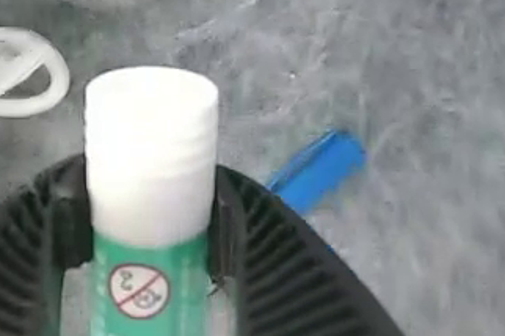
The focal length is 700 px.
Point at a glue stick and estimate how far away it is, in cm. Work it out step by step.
Pixel: (151, 140)
Opposite edges: (94, 256), (206, 256)
Size in the image = 206 - 94 = 112 px
Actual size ≈ 1.9 cm
Distance = focal length × actual size / size in the image = 700 × 1.9 / 112 = 11.9 cm
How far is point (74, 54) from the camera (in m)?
0.232
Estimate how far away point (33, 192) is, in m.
0.117
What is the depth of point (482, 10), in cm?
23.2
